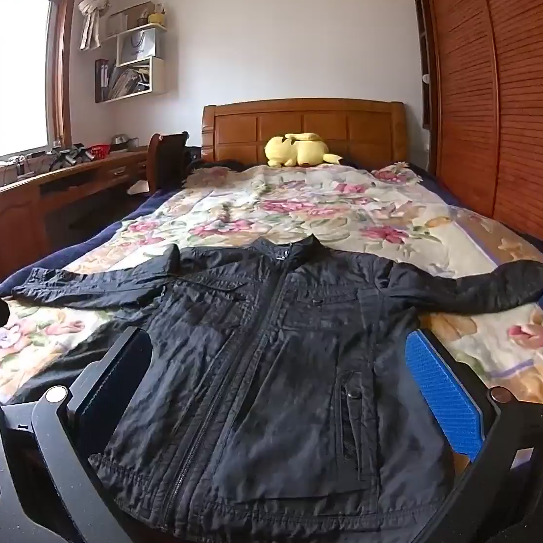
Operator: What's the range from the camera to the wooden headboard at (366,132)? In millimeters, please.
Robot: Estimated at 1880 millimeters.
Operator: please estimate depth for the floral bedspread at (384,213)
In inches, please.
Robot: About 40 inches from the camera.
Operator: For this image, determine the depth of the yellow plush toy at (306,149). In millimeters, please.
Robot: 1731 millimeters, roughly.
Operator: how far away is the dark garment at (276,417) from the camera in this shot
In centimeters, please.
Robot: Approximately 29 centimeters.
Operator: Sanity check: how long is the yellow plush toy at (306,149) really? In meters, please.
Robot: Around 0.38 meters long.
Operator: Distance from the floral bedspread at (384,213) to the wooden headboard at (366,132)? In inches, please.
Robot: roughly 43 inches
